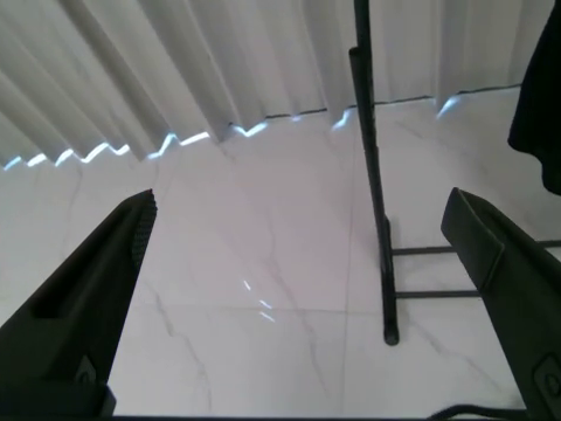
The spot at pixel <54, 80> appears at a camera distance of 1.54 m.
Measured from the camera, the spot at pixel <64, 49> is 1.41 m away.
Depth-wise, the spot at pixel <380, 142> exceeds the spot at pixel <497, 391> by 0.56 m.
